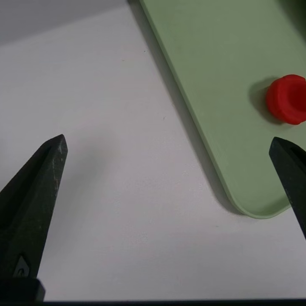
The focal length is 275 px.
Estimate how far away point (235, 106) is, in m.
0.255
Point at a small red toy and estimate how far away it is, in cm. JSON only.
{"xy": [298, 98], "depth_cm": 23.9}
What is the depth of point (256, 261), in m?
0.245
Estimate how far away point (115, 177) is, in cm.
22.8
